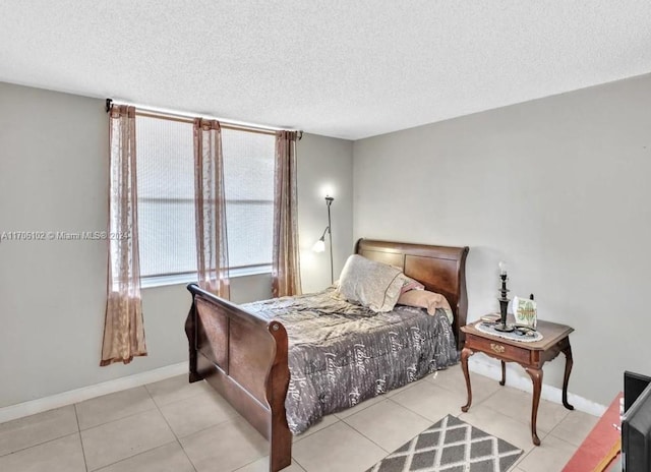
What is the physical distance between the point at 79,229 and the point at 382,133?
3.21m

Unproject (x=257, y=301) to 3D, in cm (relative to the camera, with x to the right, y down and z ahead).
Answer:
(-71, 69, 371)

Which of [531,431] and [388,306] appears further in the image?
[388,306]

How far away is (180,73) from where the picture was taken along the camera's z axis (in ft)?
7.84

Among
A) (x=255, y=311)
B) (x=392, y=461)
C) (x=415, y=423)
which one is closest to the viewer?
(x=392, y=461)

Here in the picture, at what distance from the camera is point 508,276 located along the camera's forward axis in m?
3.09

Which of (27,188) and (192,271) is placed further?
(192,271)

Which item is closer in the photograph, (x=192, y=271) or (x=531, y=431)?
(x=531, y=431)

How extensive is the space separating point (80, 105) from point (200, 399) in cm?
255

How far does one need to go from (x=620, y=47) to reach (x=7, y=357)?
177 inches

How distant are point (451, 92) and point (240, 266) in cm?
257

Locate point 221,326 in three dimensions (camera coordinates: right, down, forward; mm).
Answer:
(-787, 679, 2664)

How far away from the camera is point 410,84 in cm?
259

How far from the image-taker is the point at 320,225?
4.36 m

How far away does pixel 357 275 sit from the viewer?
11.9 feet

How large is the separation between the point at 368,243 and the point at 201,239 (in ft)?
6.44

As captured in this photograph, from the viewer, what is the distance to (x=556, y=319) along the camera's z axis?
9.20ft

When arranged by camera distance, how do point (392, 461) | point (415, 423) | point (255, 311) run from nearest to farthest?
point (392, 461) → point (415, 423) → point (255, 311)

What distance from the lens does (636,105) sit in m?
2.42

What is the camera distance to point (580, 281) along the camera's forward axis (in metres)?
2.68

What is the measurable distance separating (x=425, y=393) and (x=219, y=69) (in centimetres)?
289

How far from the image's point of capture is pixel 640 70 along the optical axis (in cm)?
233

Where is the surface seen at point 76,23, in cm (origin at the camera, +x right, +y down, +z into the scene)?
(-124, -106, 176)
